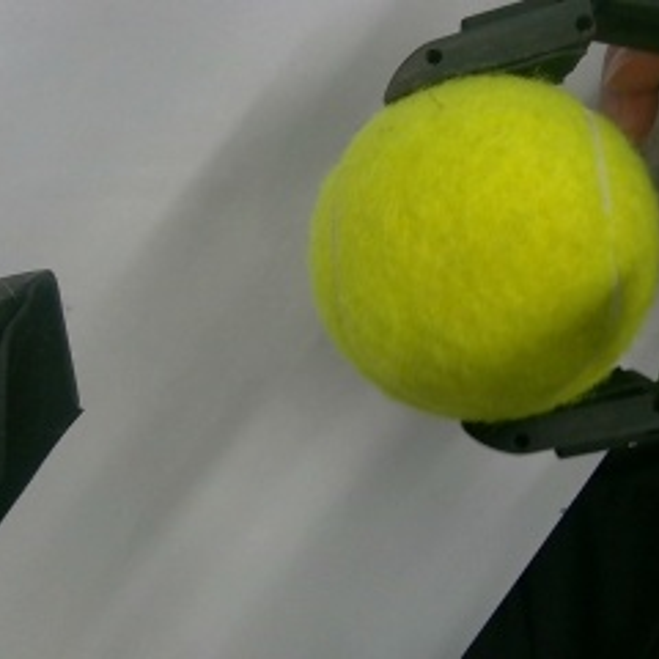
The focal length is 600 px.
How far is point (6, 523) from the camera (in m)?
0.180
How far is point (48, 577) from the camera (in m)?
0.184
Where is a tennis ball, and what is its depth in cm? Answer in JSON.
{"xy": [487, 240], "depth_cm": 9.2}
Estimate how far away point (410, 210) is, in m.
0.097
